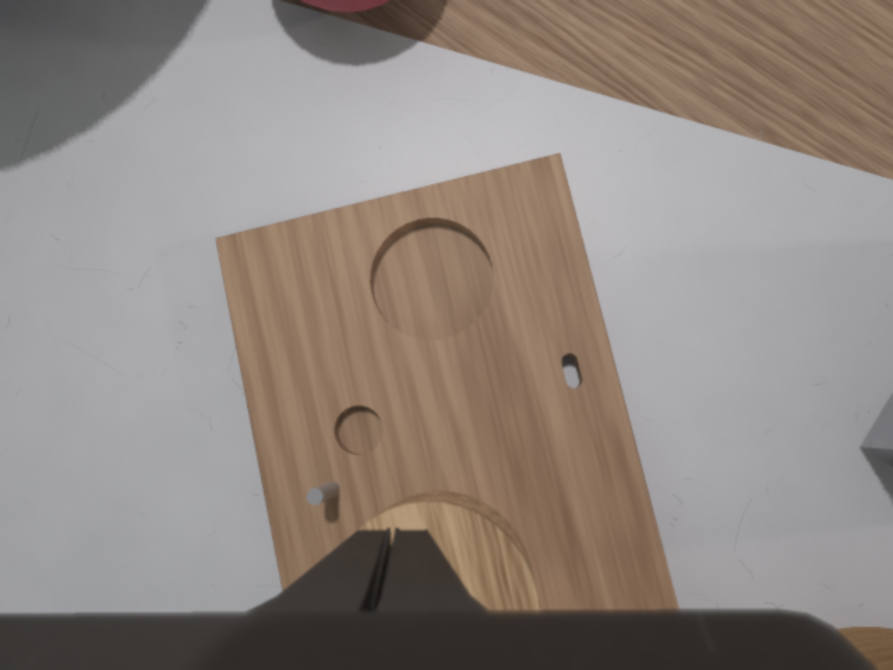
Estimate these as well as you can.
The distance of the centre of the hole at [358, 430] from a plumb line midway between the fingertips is 0.03 m.
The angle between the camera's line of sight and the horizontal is 82°.
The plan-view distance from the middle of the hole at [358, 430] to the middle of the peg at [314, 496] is 0.02 m.
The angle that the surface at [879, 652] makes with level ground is 85°.
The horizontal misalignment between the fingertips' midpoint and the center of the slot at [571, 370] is 0.06 m.
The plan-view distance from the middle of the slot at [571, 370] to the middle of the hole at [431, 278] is 0.05 m.
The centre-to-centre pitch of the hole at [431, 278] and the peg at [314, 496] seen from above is 0.07 m.
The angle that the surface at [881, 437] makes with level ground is 90°.
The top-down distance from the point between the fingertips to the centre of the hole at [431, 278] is 0.07 m.
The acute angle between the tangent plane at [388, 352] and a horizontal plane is 0°.
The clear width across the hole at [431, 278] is 0.04 m.
